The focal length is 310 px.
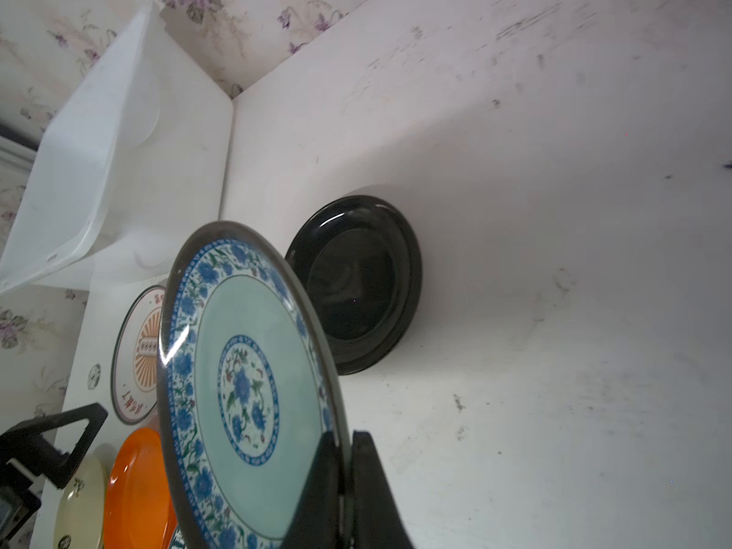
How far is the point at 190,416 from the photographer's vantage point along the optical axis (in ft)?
0.532

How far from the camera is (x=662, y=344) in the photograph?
0.176 meters

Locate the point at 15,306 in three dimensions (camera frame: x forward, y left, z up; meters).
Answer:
(0.556, 0.697, -0.060)

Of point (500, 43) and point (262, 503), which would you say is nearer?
point (262, 503)

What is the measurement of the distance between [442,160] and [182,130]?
0.321 metres

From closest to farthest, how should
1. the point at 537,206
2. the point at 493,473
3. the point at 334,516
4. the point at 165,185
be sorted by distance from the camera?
the point at 334,516 → the point at 493,473 → the point at 537,206 → the point at 165,185

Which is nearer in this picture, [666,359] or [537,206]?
[666,359]

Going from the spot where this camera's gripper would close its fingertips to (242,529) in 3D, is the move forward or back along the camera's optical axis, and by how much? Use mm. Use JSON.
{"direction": "forward", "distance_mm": 41}

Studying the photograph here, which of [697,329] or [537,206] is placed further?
[537,206]

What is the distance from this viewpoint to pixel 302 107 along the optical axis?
0.388m

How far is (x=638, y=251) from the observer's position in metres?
0.189

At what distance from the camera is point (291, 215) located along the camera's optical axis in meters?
0.348

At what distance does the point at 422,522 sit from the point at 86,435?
29.1 centimetres

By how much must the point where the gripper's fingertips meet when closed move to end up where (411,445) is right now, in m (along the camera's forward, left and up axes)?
(0.131, -0.041, -0.065)

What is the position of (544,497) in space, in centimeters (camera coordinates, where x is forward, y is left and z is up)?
(18.4, -10.0, -11.8)

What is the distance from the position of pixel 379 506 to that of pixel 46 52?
754 millimetres

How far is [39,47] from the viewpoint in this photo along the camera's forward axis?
17.68 inches

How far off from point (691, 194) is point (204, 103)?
49.6 cm

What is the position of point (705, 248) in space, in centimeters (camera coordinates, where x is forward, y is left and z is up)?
(17.7, -17.8, 1.3)

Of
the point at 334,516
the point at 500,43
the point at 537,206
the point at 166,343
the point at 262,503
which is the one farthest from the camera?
the point at 500,43

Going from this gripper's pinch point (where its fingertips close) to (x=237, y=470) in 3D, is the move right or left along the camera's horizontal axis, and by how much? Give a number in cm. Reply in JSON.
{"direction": "left", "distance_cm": 5.2}

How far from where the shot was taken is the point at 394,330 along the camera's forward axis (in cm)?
23.4

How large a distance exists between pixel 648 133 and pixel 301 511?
0.263 m

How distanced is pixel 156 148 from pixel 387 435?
368 millimetres

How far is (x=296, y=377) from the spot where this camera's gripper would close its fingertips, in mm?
30

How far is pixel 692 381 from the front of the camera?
16.8cm

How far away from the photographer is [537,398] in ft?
0.645
